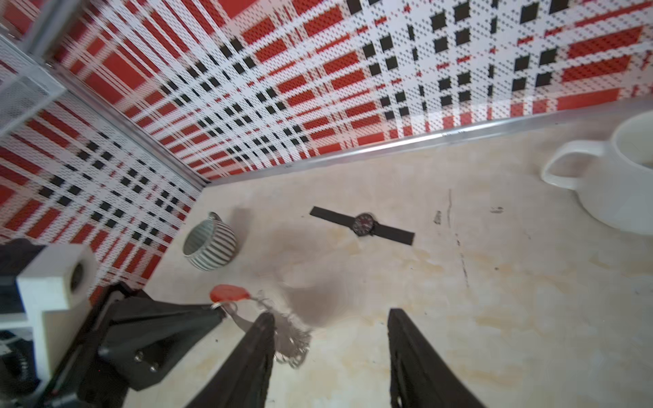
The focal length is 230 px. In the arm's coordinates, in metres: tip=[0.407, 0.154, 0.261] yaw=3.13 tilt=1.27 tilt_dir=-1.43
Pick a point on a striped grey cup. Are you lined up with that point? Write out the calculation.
Striped grey cup: pixel (209, 244)
Going straight down, the gripper lands at: (426, 393)
Gap right in the image ≈ -0.349 m
Gap up in the image ≈ 0.235 m
Image right, in the arm's axes = (cos(yaw), sin(yaw)) = (cos(3.13), sin(3.13)) = (-1.000, 0.012)
Image up, in the arm's axes = (-sin(yaw), cos(yaw)) = (-0.012, -1.000)
Move = gap right * image right + gap up * image up = -0.349 * (-1.000, 0.012) + 0.235 * (-0.012, -1.000) = (0.346, -0.239) m
Goal = tip + move = (0.407, 0.154) + (0.346, -0.239) = (0.753, -0.085) m
Distance to move = sqrt(0.346^2 + (-0.239)^2) = 0.421 m
Lined up (within 0.02 m)? 0.421 >= 0.02, so no
